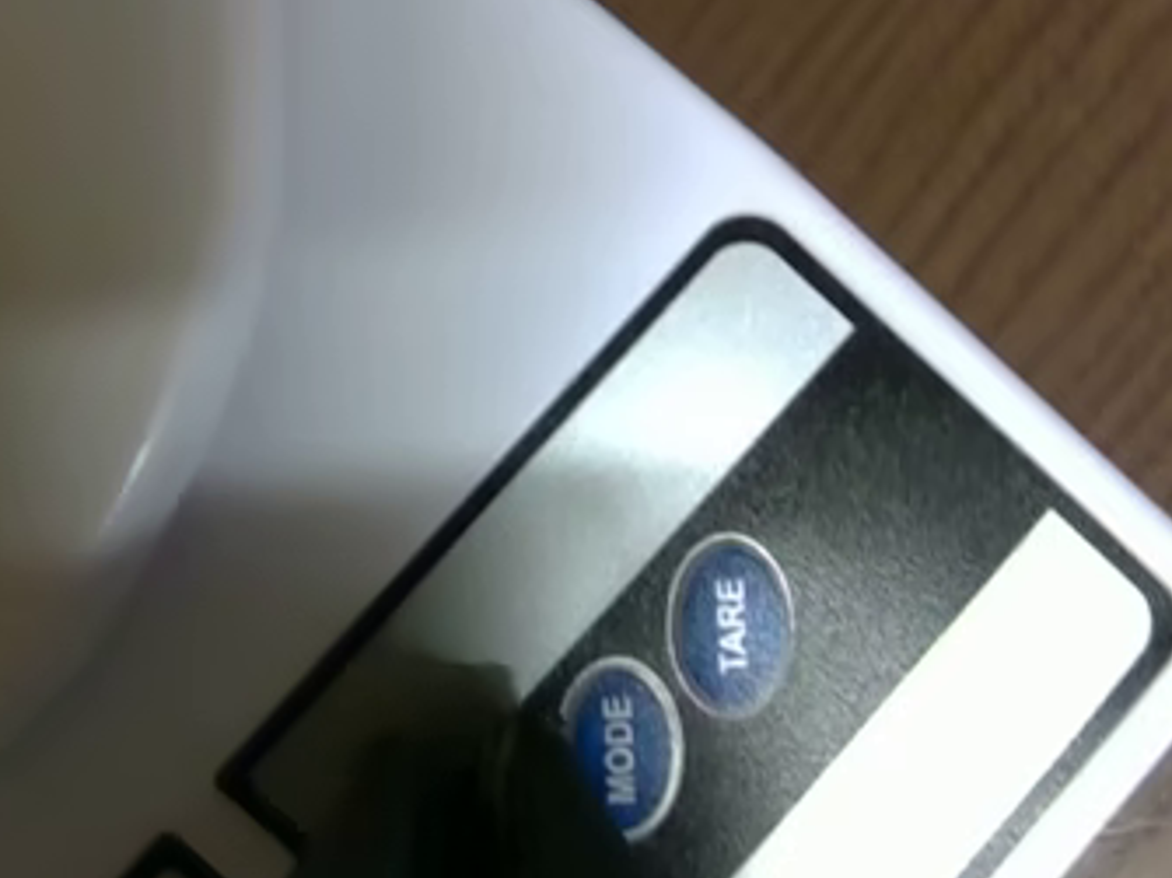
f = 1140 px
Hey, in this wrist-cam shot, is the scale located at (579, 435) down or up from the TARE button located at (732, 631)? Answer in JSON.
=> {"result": "up"}
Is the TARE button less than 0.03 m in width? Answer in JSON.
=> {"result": true}
